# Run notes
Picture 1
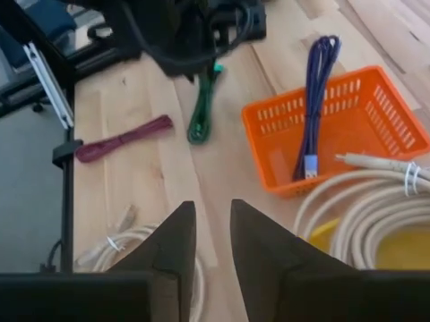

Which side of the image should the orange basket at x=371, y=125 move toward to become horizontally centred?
Left
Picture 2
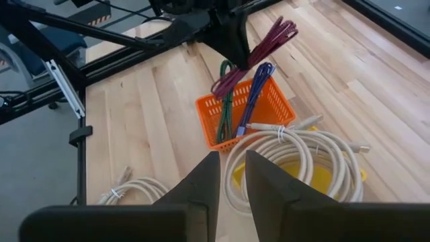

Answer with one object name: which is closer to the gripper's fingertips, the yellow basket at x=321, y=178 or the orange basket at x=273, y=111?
The yellow basket
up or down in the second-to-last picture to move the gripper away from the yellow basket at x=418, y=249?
Up
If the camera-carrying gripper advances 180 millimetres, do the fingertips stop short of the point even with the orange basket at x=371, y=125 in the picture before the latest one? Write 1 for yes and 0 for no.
1
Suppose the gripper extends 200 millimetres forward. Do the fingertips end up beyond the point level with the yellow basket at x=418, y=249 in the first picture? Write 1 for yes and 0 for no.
1
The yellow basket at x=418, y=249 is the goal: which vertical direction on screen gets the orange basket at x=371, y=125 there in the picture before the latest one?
Down
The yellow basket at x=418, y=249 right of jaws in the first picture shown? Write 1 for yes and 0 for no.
1
